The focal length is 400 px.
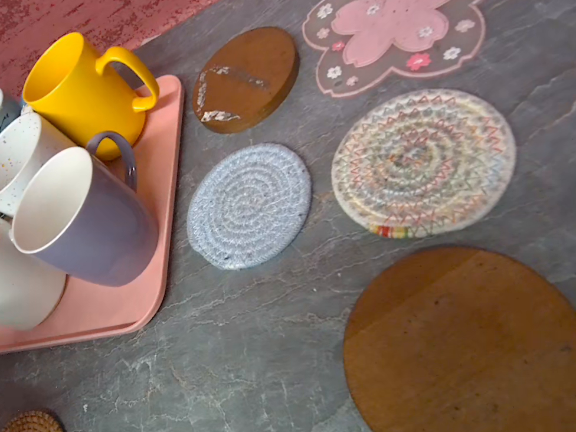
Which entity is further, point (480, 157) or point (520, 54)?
point (520, 54)

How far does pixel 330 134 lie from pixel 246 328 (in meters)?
0.154

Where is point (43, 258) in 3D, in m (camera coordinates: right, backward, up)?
(-0.180, -0.267, -0.029)

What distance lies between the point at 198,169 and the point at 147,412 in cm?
19.8

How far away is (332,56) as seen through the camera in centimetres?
35.6

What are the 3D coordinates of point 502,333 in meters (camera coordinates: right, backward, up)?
(0.103, -0.213, -0.055)

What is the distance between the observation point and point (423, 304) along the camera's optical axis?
0.762 feet

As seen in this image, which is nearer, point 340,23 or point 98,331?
point 98,331

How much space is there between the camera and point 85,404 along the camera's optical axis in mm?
293

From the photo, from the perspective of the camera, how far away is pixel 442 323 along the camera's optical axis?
225mm

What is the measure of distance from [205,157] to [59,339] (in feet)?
0.679

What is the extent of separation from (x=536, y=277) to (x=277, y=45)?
0.272m

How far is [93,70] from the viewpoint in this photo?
1.151 ft

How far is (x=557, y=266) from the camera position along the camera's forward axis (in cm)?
22.9

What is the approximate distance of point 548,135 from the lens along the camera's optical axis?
0.261m

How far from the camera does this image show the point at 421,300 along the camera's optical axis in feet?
0.766

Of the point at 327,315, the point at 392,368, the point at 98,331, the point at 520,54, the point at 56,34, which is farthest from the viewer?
the point at 56,34

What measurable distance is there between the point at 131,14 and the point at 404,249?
0.461 meters

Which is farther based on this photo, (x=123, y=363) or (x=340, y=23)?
(x=340, y=23)

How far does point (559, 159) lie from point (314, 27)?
8.78 inches

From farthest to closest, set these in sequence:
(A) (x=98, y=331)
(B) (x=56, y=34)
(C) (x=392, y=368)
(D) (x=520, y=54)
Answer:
1. (B) (x=56, y=34)
2. (A) (x=98, y=331)
3. (D) (x=520, y=54)
4. (C) (x=392, y=368)

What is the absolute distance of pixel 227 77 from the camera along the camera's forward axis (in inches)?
15.18

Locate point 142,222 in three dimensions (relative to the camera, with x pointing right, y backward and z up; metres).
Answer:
(-0.123, -0.320, -0.005)
